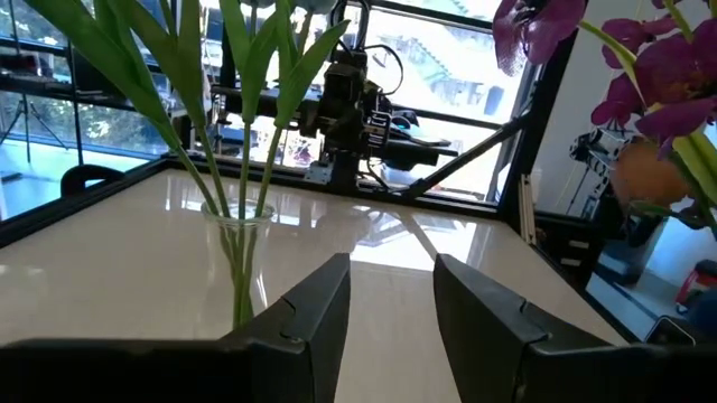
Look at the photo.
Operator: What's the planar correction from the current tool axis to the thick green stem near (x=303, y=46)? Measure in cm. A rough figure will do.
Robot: left: 5 / up: 7
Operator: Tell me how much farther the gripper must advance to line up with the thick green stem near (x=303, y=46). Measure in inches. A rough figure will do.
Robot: 7
